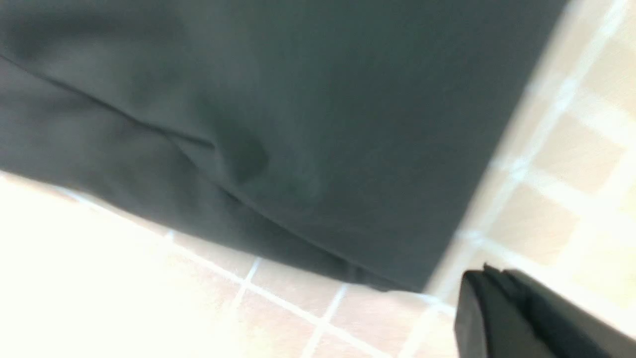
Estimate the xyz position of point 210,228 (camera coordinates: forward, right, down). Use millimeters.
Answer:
(237, -61, 22)

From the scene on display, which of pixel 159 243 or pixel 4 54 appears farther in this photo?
pixel 159 243

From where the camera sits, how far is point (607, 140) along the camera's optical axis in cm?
22.9

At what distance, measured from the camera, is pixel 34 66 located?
21.4cm

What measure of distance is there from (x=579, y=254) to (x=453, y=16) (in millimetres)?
140

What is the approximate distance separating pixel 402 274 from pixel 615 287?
11.4cm

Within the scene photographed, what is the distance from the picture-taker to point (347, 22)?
0.214 metres

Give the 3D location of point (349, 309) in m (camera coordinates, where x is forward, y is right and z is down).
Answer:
(0.248, 0.012, 0.067)

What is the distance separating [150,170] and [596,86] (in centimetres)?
22.7

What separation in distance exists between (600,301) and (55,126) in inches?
11.60

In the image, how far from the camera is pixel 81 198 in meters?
0.244

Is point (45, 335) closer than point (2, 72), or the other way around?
point (2, 72)

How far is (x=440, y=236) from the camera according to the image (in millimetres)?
238

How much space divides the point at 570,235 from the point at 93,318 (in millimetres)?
262

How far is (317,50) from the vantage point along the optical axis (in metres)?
0.217

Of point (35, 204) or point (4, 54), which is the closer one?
point (4, 54)

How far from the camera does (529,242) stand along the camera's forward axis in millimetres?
239

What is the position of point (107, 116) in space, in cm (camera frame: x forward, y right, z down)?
(22.5, -10.9, -3.5)

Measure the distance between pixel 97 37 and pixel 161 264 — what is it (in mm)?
119

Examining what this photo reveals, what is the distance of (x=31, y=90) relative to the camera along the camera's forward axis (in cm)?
21.8

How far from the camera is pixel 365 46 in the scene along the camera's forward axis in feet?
0.708
